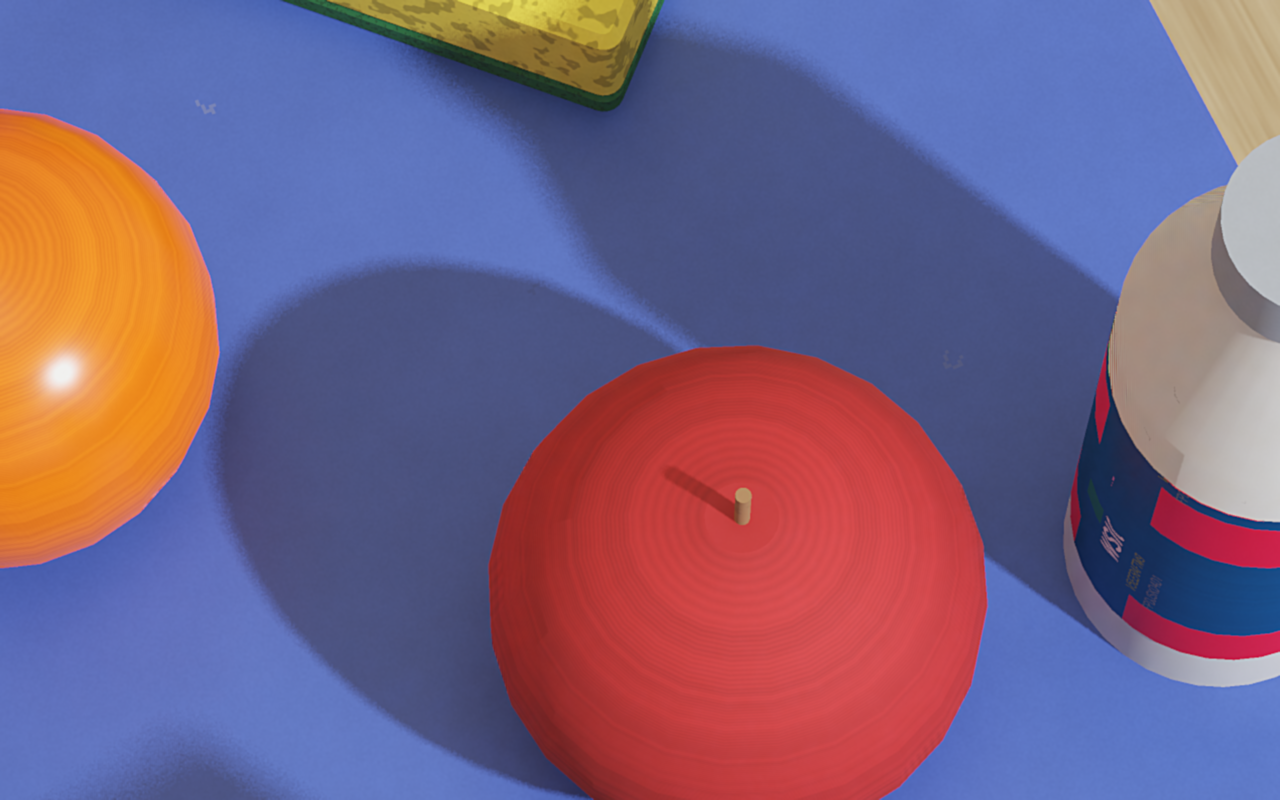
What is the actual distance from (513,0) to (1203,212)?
155 mm

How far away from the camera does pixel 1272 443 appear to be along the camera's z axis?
71.2 centimetres

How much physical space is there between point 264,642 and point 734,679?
109mm

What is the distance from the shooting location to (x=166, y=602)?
815 millimetres

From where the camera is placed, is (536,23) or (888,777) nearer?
(888,777)

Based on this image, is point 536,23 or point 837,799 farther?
point 536,23

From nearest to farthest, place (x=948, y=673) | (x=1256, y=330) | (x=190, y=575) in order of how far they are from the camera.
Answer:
(x=1256, y=330), (x=948, y=673), (x=190, y=575)

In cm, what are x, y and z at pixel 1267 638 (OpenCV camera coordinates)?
(10.4, 4.0, 78.6)

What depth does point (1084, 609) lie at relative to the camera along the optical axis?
0.814 meters

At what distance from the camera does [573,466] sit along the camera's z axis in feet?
2.476

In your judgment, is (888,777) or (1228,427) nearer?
(1228,427)

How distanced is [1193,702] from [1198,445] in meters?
0.102

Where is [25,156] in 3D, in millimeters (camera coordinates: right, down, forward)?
(-100, -40, 773)

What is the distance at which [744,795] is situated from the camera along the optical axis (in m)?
0.749

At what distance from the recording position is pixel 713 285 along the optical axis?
83.6 centimetres

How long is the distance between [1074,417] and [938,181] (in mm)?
50

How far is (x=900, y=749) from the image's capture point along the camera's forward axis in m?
0.755

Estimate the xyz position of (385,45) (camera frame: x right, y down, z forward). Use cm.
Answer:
(-4.6, -6.4, 85.3)

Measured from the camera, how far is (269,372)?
2.724ft

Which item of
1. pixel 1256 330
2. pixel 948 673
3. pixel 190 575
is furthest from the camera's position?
pixel 190 575

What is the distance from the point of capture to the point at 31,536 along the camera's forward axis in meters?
0.776

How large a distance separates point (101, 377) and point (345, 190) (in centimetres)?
9.2
